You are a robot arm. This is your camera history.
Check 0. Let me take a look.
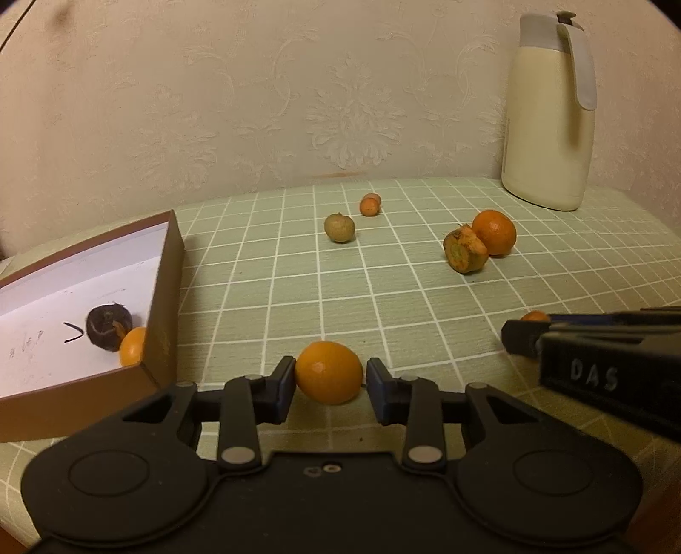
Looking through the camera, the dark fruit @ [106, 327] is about 18.4 centimeters away.
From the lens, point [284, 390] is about 11.4 centimeters away.
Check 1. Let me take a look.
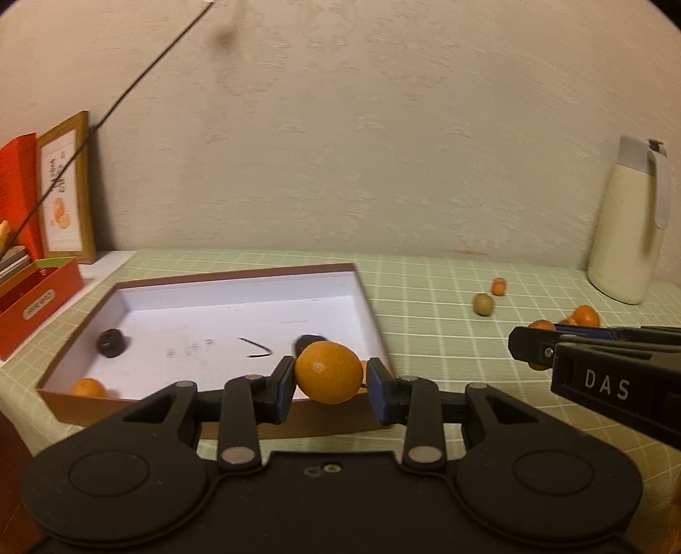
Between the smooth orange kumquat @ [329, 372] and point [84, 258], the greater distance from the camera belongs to point [84, 258].
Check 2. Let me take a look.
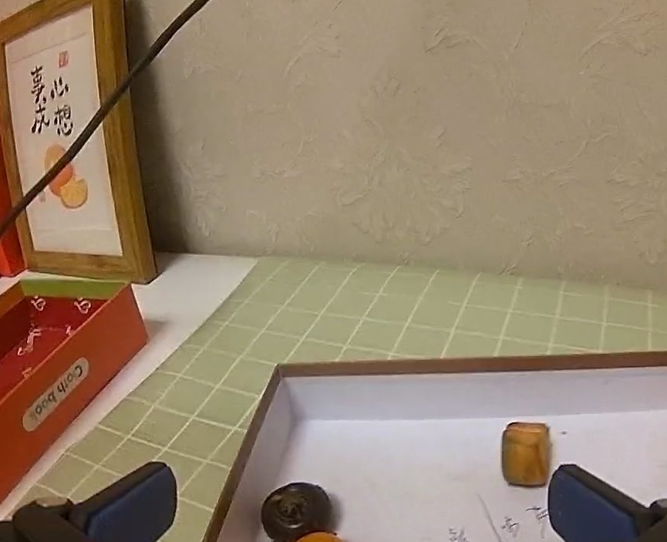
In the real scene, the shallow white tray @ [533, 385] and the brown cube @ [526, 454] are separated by 6.0 centimeters, point to point.
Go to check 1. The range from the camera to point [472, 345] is 30.9 centimeters.
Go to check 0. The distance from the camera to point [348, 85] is 35.9 centimeters.
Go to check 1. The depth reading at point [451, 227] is 49.8 centimeters.
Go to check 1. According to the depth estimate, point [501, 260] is 50.7 centimeters from the camera.
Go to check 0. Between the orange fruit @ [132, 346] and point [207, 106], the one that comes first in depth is the orange fruit @ [132, 346].
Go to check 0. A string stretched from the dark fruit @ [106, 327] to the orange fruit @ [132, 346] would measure 5.1 centimeters.
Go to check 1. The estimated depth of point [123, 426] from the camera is 6.1 centimeters.
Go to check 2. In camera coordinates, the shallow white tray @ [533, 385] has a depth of 32.3 centimeters.
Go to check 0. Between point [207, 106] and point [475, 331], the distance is 41.5 centimeters.
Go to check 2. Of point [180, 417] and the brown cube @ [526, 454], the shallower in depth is the brown cube @ [526, 454].
